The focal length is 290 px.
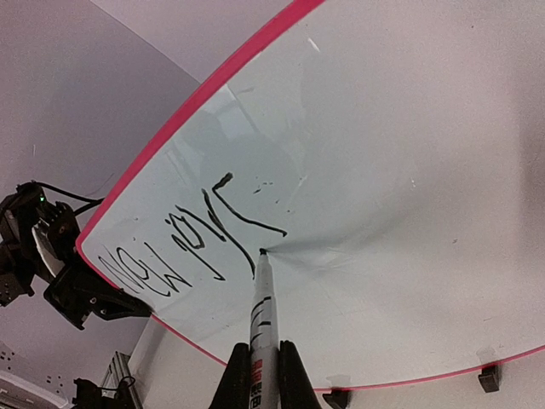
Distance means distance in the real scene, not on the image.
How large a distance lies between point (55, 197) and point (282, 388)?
707 mm

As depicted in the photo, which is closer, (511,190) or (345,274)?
(511,190)

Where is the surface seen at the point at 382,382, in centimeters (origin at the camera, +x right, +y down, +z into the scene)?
(11.1, 16.6, 22.8)

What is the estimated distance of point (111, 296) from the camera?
9.78 inches

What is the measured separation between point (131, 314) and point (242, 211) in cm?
20.5

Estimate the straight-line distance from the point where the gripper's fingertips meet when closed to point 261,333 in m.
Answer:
0.008

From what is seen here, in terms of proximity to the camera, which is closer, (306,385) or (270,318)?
(306,385)

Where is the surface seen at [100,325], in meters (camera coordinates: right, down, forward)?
(-0.437, 0.315, 0.652)

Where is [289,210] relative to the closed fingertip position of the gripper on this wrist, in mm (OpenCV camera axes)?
(8, -49, 34)

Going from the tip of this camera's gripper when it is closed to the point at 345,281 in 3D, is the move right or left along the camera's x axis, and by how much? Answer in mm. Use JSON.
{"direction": "right", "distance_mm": 40}

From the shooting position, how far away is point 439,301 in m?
0.141

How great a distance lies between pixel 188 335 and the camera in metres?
0.264

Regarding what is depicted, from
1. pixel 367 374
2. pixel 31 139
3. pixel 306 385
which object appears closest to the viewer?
pixel 306 385

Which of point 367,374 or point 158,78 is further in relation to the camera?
point 158,78

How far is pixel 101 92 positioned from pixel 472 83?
2.437 feet

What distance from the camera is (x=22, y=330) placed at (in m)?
0.522

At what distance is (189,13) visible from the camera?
1.635 feet

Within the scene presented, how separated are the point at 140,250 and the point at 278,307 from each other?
0.330ft

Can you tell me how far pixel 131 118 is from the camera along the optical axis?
0.655 metres

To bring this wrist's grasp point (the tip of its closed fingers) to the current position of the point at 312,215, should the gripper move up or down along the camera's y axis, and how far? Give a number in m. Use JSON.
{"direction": "up", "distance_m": 0.047}

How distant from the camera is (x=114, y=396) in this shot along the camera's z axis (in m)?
0.537

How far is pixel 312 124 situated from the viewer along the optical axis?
3.92 inches

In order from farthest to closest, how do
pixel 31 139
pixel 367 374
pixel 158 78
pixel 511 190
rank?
pixel 158 78, pixel 31 139, pixel 367 374, pixel 511 190

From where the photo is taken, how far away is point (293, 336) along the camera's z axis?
0.674ft

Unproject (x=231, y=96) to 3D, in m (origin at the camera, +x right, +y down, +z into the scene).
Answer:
(-0.012, -0.039, 0.100)

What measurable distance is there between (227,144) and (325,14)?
0.061 m

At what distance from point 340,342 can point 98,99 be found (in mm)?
709
